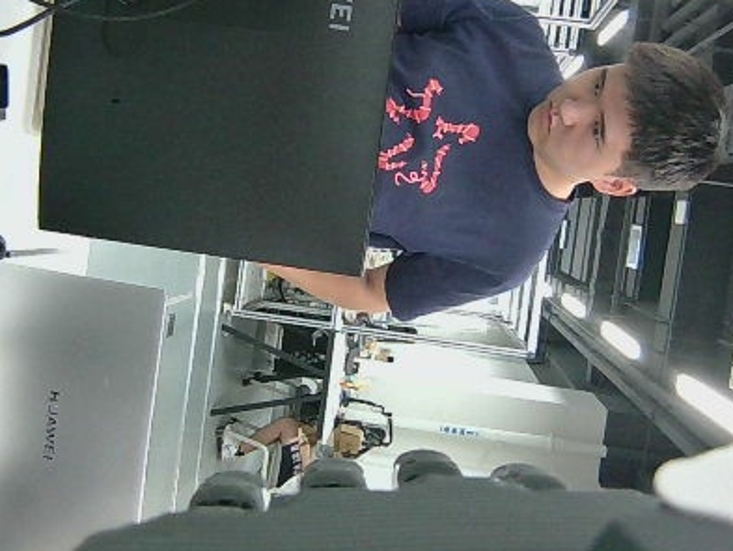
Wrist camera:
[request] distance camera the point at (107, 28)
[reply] about 76.2 centimeters
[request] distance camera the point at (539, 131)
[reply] about 103.1 centimeters
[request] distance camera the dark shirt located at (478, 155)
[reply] about 105.9 centimeters
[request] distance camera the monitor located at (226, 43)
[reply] about 75.0 centimeters
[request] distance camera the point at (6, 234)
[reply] about 85.4 centimeters
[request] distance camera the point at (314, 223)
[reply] about 76.1 centimeters
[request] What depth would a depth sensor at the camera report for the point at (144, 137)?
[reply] about 76.5 centimeters
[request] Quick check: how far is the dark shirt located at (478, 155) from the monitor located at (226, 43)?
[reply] about 40.7 centimeters
